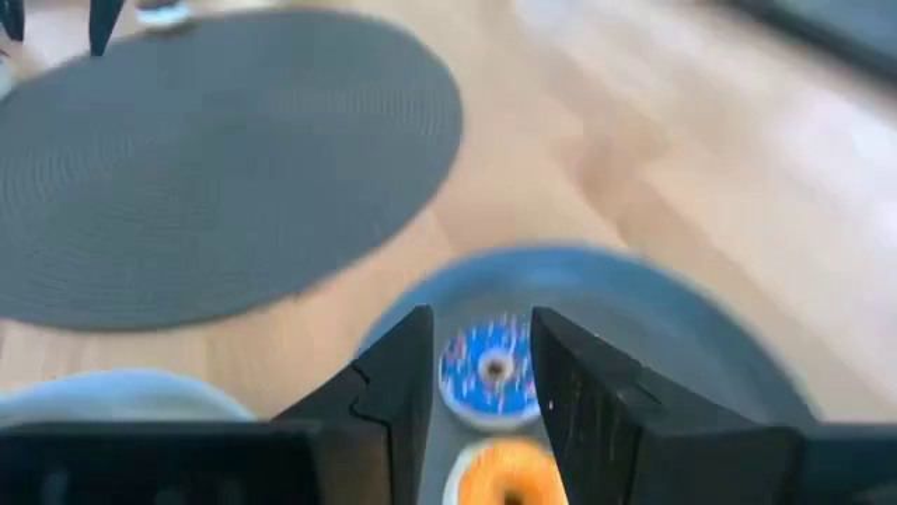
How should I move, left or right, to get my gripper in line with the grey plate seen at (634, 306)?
I'd say right.
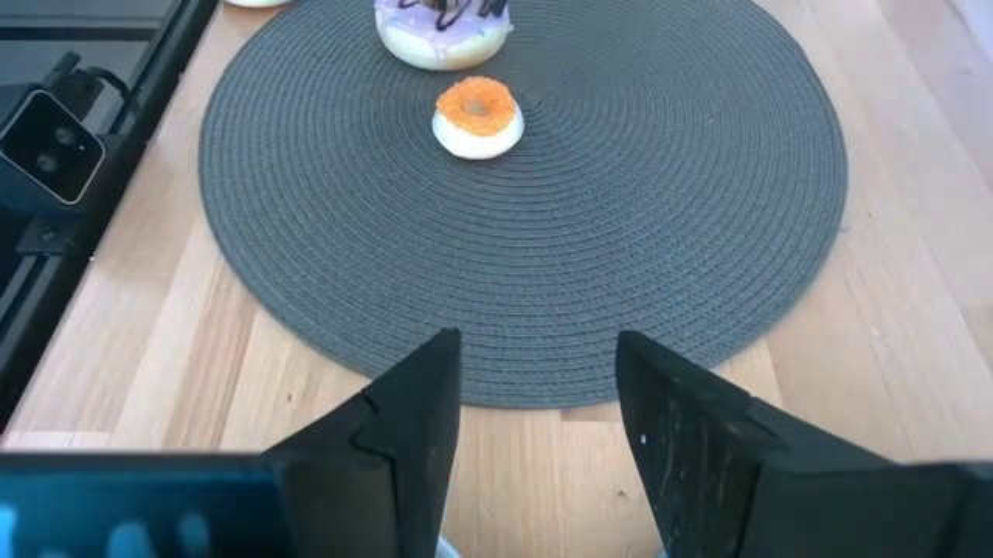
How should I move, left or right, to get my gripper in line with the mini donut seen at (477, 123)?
I'd say left.
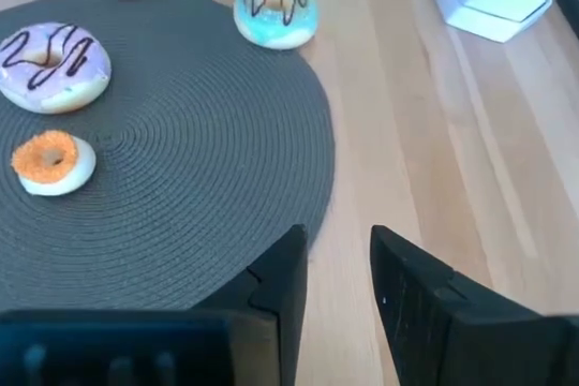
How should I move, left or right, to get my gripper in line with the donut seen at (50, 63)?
I'd say left.
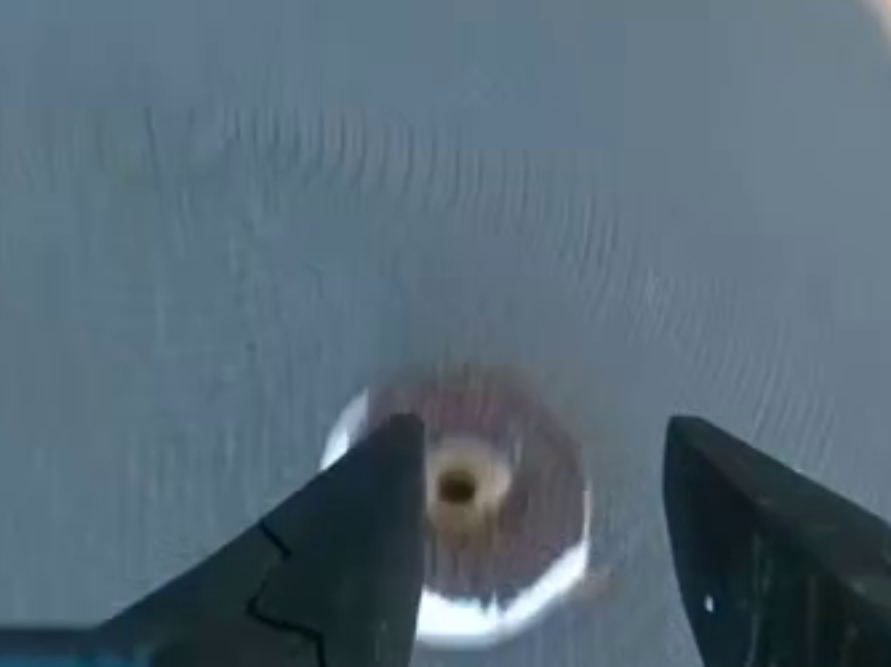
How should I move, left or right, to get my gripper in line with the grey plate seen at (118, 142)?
I'd say left.
